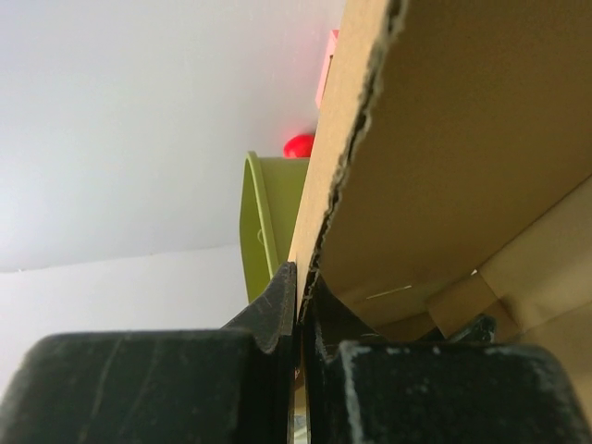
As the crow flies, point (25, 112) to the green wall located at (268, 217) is 43.0 cm.
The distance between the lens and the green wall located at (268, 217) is 42.3 cm.
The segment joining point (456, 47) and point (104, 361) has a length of 11.3 cm.
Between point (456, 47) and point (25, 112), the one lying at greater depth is point (25, 112).
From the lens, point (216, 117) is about 63.7 cm away.
